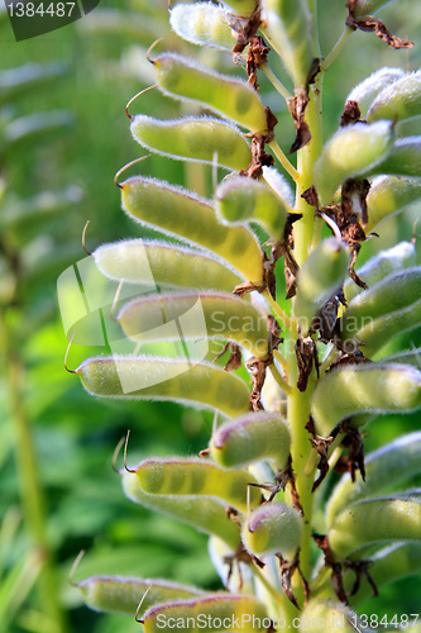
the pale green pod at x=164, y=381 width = 1 centimetre
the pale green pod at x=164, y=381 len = 4 centimetres
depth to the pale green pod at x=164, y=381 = 22 centimetres
